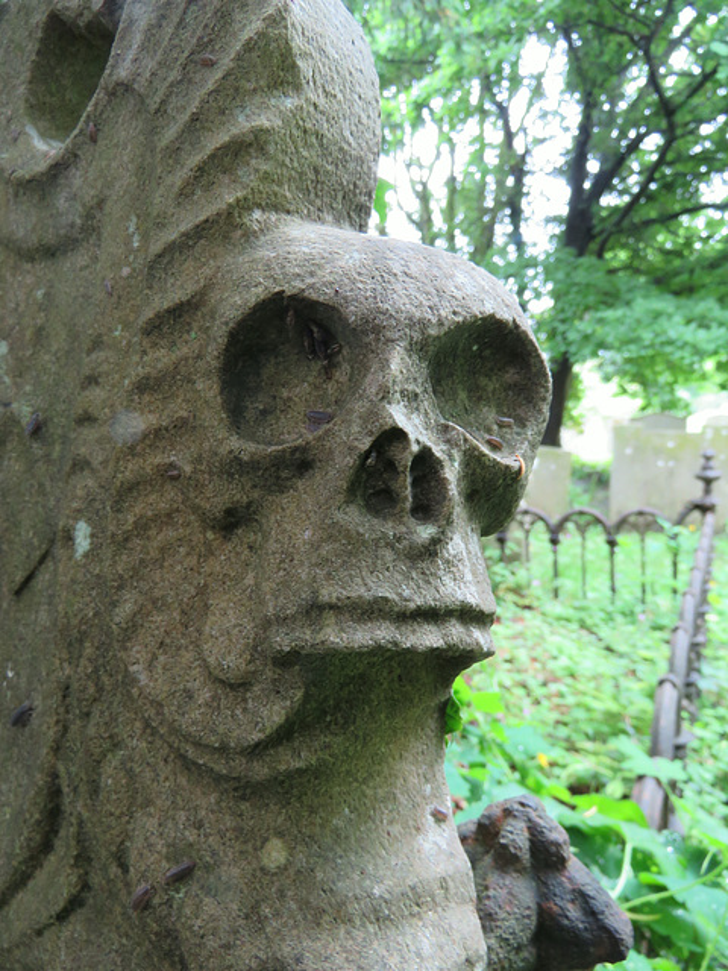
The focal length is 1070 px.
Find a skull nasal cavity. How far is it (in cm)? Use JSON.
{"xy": [402, 480], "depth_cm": 38.6}
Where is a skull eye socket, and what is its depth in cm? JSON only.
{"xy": [285, 370], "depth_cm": 41.1}
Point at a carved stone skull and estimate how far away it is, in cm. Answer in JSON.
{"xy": [317, 489], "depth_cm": 39.1}
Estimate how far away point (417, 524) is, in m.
0.39
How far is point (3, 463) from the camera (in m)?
0.46
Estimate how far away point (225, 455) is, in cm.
39.7
